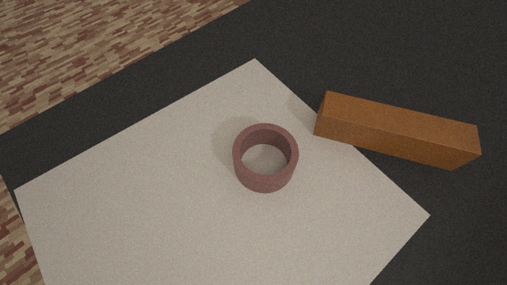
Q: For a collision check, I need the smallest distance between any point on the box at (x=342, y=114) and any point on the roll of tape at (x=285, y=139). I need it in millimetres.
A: Roughly 55 mm.
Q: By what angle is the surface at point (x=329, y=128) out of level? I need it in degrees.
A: Roughly 90 degrees.
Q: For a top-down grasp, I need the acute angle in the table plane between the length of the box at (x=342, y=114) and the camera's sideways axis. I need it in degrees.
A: Roughly 17 degrees.
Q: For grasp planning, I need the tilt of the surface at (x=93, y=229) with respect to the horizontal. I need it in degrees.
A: Roughly 0 degrees.
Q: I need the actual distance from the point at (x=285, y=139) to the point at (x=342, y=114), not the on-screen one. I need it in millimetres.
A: Roughly 96 mm.
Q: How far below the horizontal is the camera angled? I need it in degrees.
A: Roughly 61 degrees.
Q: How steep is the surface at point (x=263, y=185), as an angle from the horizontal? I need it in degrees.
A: Roughly 89 degrees.
